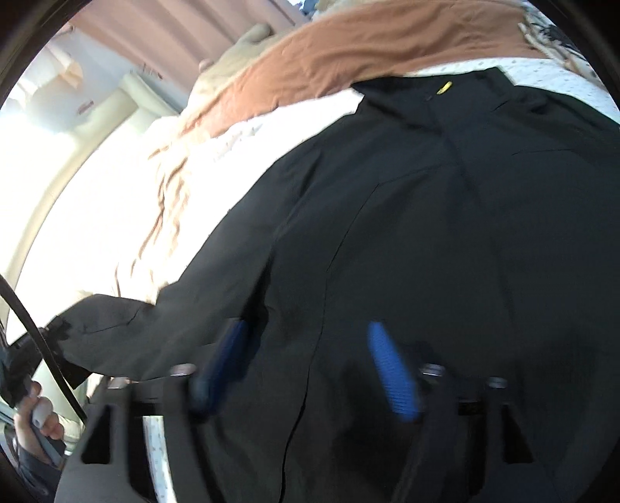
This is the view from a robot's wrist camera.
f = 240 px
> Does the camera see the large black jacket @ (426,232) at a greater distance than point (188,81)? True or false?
False.
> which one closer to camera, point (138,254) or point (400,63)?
Point (400,63).
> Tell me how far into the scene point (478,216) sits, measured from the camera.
0.174 metres.
